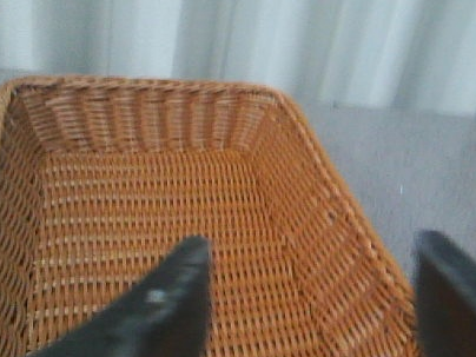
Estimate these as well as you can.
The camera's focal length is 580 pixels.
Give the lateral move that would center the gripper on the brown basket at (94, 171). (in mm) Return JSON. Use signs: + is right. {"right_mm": -165}
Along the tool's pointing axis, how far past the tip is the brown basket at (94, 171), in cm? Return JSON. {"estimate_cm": 32.3}
